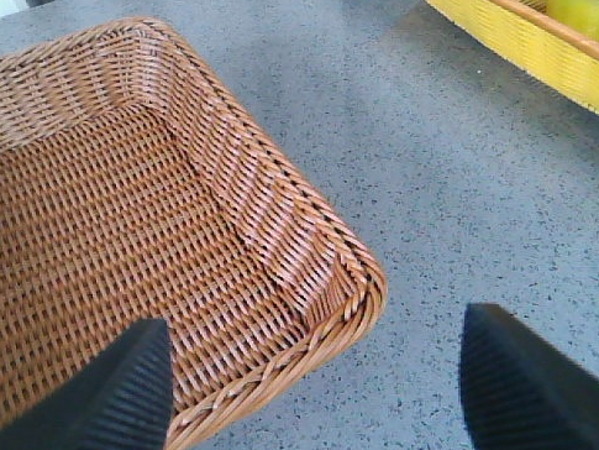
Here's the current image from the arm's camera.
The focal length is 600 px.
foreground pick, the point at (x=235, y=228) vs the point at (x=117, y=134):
The point at (x=235, y=228).
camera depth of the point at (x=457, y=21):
52.5 cm.
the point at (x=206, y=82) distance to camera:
41.8 cm.
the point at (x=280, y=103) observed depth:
50.2 cm.
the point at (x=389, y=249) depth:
39.0 cm.
